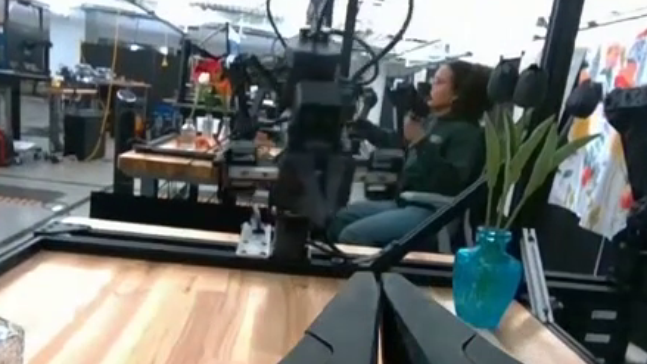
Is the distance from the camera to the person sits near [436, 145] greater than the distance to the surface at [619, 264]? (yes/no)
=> Yes.
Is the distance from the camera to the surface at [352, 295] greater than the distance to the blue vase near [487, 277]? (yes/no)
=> No.
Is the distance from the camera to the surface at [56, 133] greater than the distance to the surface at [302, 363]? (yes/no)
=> Yes.
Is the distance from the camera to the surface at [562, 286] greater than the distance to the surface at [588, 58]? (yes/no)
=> No.
